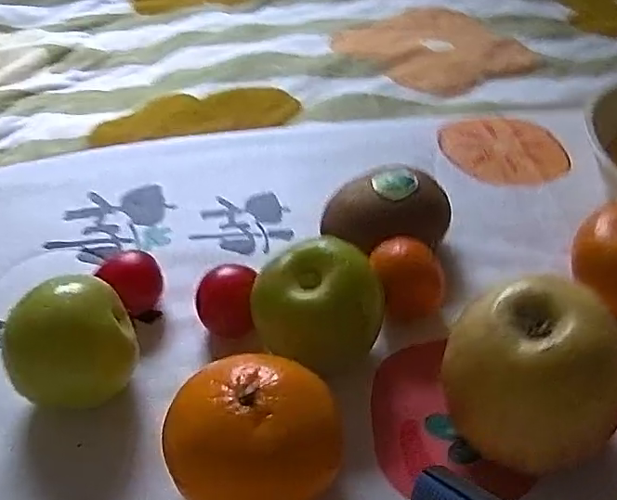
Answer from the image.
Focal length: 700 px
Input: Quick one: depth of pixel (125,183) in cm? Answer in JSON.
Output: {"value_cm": 39.5}
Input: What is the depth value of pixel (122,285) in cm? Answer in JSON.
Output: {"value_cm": 30.0}
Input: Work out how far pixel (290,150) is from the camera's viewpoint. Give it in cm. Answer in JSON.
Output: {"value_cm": 41.7}
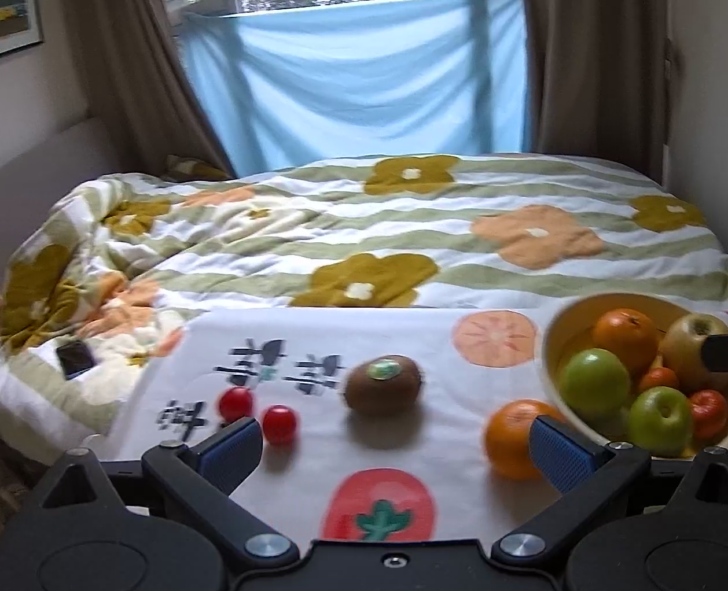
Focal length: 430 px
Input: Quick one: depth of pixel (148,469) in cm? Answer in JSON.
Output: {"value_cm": 8.3}
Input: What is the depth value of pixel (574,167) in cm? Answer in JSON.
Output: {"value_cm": 112.8}
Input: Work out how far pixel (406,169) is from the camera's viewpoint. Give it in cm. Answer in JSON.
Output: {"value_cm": 124.2}
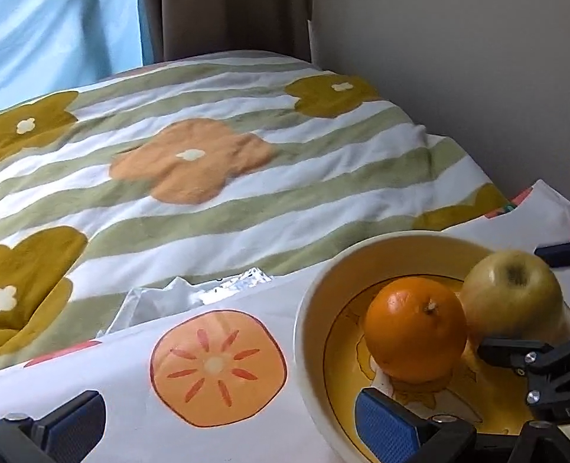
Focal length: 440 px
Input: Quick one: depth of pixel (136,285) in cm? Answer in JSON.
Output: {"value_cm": 53.1}
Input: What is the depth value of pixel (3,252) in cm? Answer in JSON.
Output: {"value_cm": 58.2}
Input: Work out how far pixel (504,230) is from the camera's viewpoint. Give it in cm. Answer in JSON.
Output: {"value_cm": 37.0}
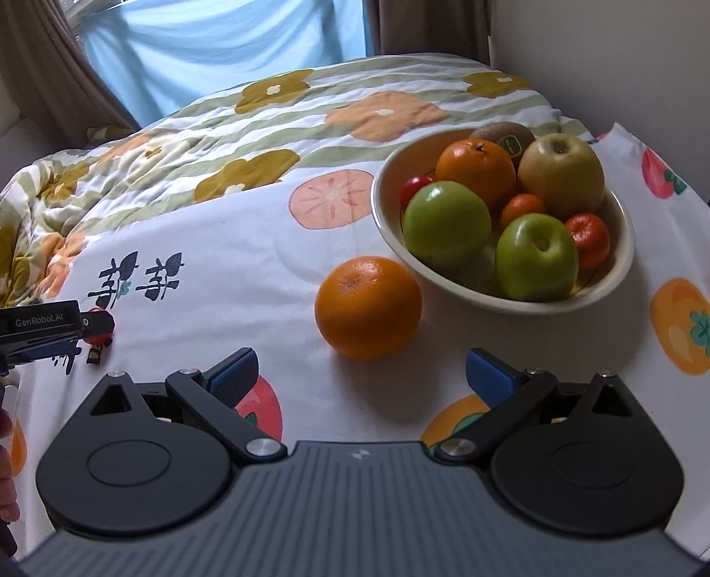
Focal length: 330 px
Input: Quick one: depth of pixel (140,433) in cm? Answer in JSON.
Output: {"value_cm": 5.2}
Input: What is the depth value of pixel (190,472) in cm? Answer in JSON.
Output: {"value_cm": 4.5}
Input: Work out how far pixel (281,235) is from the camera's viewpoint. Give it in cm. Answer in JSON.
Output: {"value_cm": 26.4}
